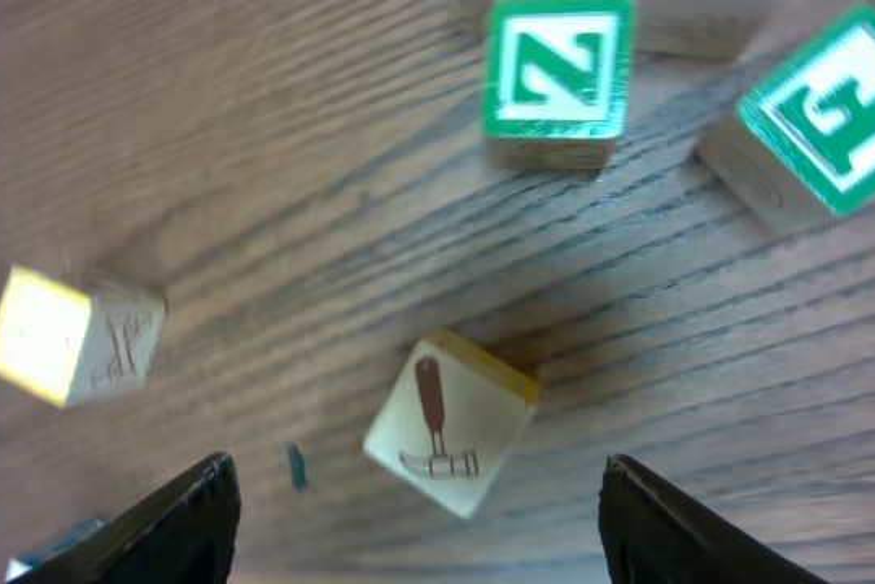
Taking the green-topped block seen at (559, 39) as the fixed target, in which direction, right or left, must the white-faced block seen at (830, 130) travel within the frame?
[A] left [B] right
A
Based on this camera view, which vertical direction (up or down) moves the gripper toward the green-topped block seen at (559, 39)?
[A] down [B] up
B
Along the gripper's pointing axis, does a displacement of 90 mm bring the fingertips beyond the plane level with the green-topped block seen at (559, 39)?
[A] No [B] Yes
B
